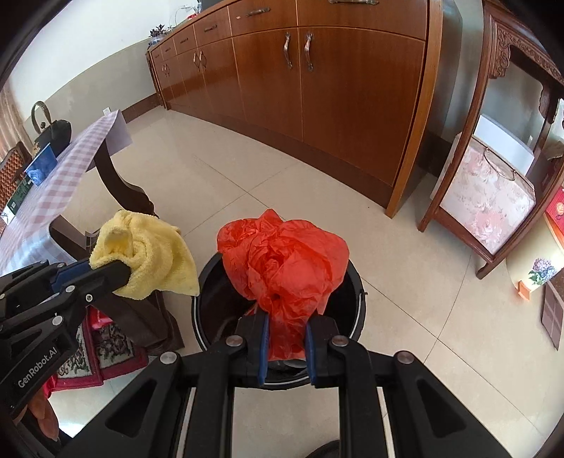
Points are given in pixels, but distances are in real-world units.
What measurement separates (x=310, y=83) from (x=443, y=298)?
763mm

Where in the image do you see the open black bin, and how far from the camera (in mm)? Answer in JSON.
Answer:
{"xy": [356, 281], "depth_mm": 288}

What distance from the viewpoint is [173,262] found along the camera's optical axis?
14.7 cm

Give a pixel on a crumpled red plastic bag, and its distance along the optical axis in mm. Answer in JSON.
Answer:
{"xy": [282, 257], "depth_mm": 100}

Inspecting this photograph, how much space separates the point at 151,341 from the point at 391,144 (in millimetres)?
752

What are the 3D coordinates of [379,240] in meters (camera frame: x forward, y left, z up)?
(0.611, -0.286, 0.007)

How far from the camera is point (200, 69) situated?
0.872 m

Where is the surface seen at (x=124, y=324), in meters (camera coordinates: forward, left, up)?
(0.306, 0.305, -0.155)

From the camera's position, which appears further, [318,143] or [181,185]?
[181,185]

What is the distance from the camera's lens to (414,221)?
64.5 centimetres

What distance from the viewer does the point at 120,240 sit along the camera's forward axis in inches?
4.54

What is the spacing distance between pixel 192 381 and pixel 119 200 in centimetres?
70.4

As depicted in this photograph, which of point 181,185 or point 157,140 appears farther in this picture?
point 157,140

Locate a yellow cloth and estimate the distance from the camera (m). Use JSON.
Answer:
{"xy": [151, 253], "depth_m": 0.123}

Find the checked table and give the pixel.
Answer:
[53, 183]

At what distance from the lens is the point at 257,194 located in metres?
0.760

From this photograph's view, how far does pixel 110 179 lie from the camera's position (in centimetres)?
46.8

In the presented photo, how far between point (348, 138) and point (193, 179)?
0.652 metres

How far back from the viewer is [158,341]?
0.356 m

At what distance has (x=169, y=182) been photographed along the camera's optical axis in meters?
0.870

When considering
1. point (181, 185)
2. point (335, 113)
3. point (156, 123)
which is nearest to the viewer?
point (335, 113)
